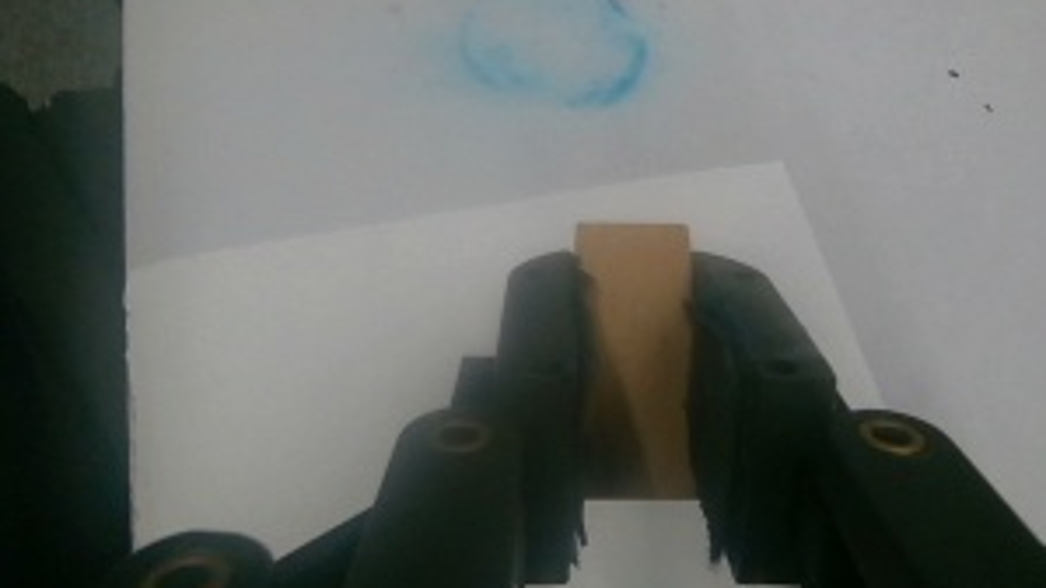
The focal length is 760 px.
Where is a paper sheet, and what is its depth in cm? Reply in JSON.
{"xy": [355, 351], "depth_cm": 15.8}
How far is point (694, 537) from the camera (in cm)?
14.7
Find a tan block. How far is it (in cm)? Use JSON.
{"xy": [634, 351], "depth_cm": 10.0}
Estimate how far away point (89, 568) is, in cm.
14.3
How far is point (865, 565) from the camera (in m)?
0.06
